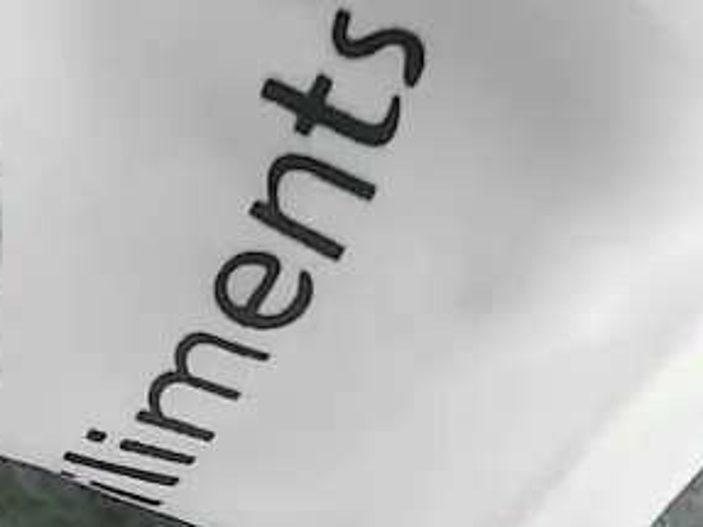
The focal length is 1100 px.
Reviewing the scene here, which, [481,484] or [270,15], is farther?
[481,484]

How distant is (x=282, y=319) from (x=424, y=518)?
1.65 inches

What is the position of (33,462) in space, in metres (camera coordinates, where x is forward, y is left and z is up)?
(0.163, 0.048, -0.030)

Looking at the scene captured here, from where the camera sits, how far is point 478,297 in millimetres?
151

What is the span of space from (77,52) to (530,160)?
0.192 ft

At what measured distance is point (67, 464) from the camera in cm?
16.3

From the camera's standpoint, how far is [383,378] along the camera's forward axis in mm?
156

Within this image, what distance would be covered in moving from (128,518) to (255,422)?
0.075 metres

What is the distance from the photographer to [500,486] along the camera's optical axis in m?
0.164

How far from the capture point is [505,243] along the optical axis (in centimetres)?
14.9

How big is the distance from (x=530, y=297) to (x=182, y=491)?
0.062 m

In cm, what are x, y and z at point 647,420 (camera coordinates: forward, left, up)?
(15.7, -4.2, -2.2)

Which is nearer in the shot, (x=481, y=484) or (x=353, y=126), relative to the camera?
(x=353, y=126)

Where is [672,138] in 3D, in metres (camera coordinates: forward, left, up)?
(0.146, -0.040, 0.015)

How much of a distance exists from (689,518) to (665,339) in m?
0.095

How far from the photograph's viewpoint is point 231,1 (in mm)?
137

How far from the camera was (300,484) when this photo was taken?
0.168 m

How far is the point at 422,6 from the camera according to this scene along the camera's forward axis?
139mm

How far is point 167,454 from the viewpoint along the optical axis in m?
0.164

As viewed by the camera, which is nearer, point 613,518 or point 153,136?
point 153,136
